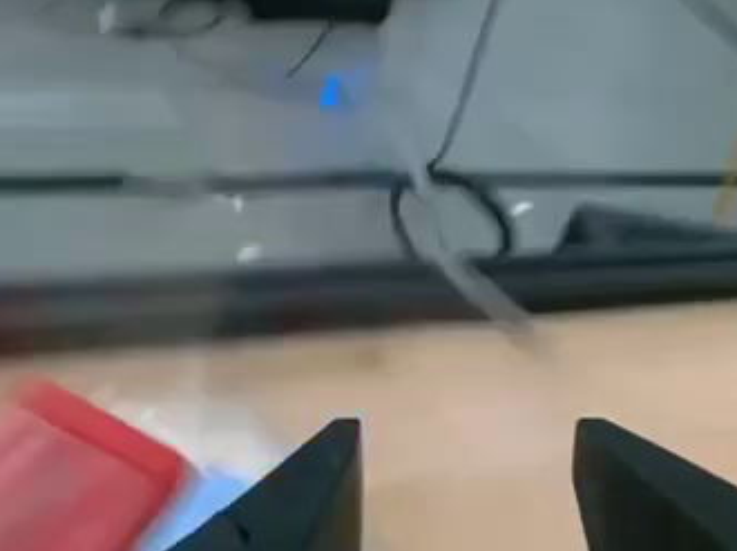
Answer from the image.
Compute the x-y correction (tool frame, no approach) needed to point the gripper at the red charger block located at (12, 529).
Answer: 86 millimetres left, then 33 millimetres down.
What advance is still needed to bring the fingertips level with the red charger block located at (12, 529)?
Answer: Around 22 millimetres.
